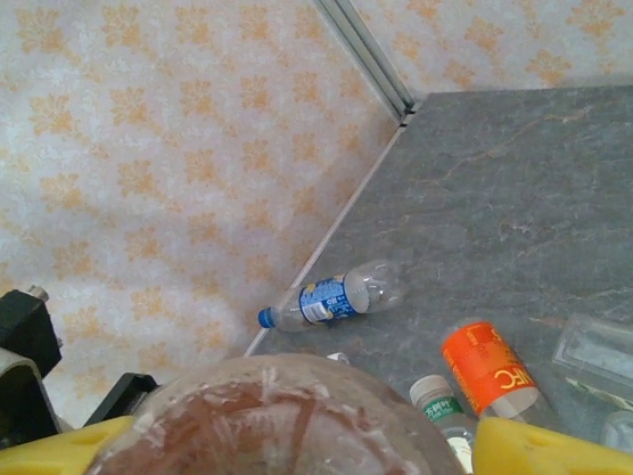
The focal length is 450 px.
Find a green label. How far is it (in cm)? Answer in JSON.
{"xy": [442, 407], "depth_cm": 42.0}
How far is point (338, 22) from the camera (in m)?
0.706
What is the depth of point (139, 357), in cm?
69.8
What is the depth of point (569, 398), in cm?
39.8
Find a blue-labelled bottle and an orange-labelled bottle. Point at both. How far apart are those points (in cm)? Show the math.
Blue-labelled bottle: pixel (371, 287), depth ≈ 55.2 cm
Orange-labelled bottle: pixel (498, 386), depth ≈ 38.5 cm
Gap in the image plane ≈ 11.9 cm
Depth gap = 55.2 − 38.5 = 16.7 cm
Distance = √(gap in the image plane² + depth gap²) = √(11.9² + 16.7²) = 20.5 cm
